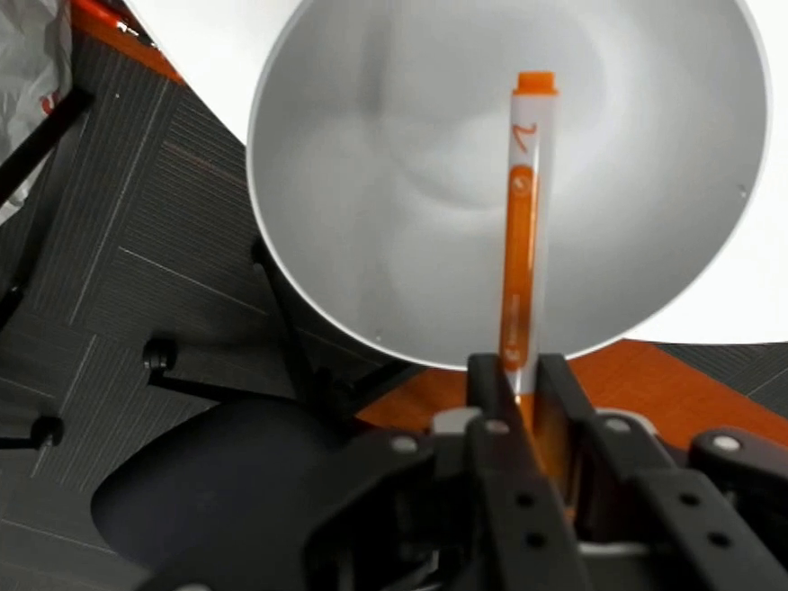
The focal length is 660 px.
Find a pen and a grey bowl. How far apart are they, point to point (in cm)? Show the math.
Pen: at (519, 262), depth: about 16.1 cm
Grey bowl: at (354, 207), depth: about 25.6 cm
Difference in the image plane: about 5.5 cm
Depth difference = 25.6 - 16.1 = 9.5 cm
Straight-line distance = sqrt(difference in the image plane^2 + depth difference^2) = sqrt(5.5^2 + 9.5^2) = 11.0 cm
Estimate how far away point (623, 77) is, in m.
0.245
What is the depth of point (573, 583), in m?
0.078
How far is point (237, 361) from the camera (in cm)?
135.9
